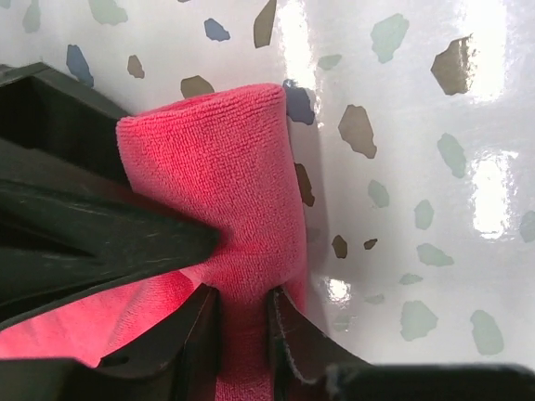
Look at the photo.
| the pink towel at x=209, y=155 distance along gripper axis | 1.2 centimeters |
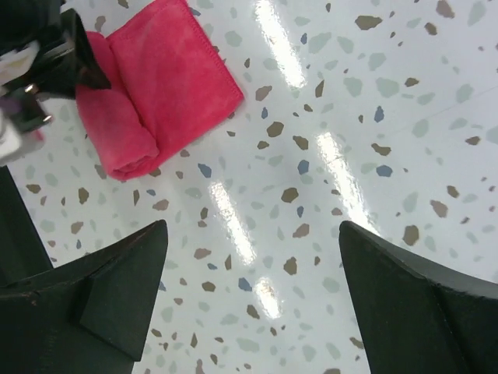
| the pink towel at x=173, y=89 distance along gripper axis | 21.3 centimeters |
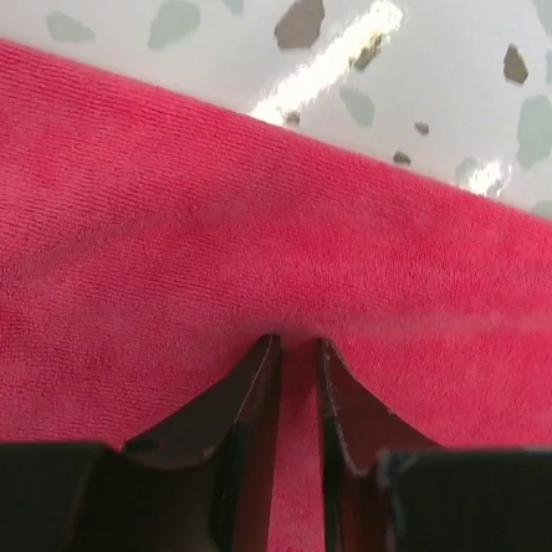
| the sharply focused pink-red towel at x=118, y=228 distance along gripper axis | 1.7 centimeters |
